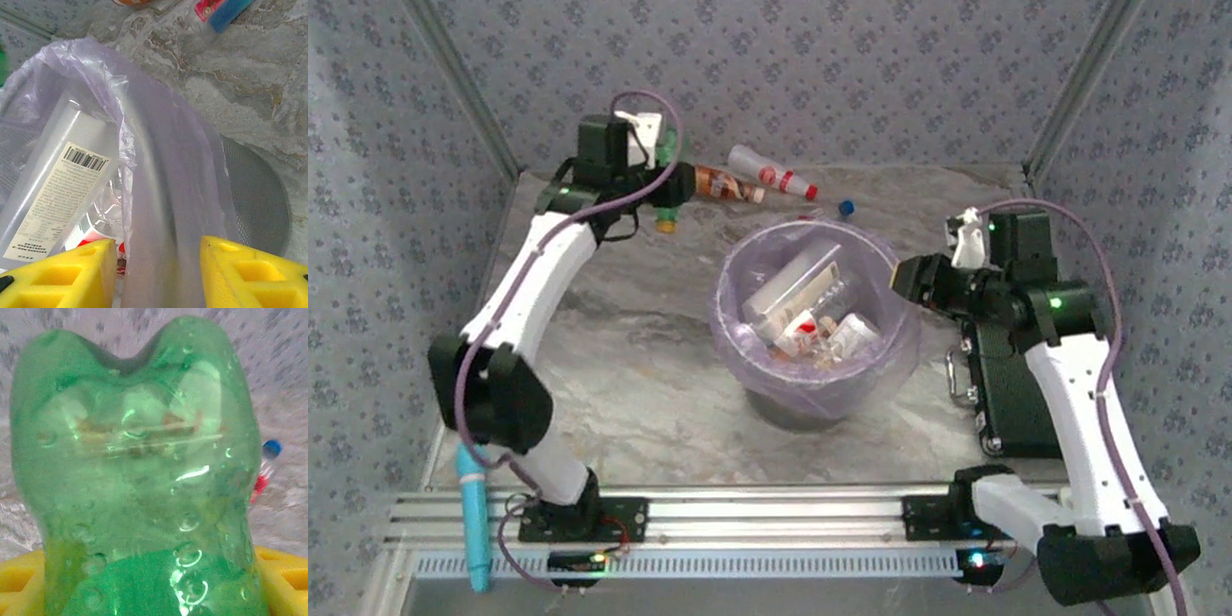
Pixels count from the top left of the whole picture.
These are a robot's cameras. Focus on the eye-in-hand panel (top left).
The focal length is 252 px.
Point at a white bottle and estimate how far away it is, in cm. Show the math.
Position in the image: (52, 192)
Edge pixels: (21, 175), (87, 210)
Apparent span = √((87 − 21)² + (210 − 175)²) = 75 px
Actual span ≈ 5.9 cm
Depth = focal length × actual span / apparent span = 252 × 5.9 / 75 = 19.8 cm
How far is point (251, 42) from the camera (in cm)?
37.1
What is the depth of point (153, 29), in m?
0.515
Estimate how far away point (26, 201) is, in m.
0.186
